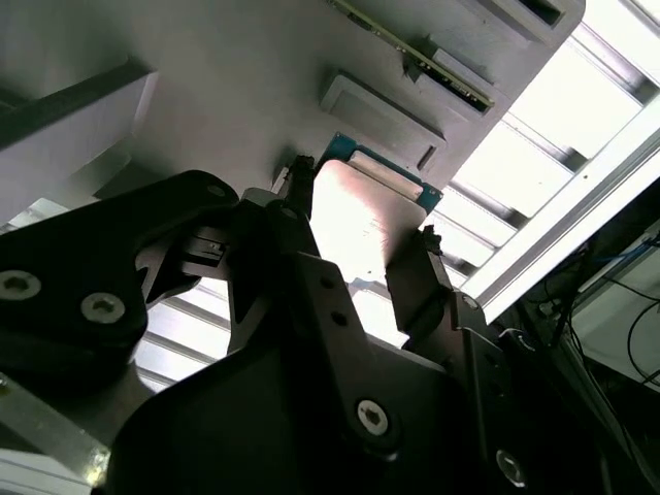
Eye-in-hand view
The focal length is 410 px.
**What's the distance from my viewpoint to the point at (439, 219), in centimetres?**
It's about 22.4 centimetres away.

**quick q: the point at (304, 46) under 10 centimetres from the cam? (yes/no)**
no

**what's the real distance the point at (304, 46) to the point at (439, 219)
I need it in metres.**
Just about 0.112 metres.

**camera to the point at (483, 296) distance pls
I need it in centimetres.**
Approximately 25.3 centimetres.

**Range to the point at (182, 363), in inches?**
Roughly 11.6 inches.

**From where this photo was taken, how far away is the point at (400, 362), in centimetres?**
The camera is 8.6 centimetres from the point at (400, 362).

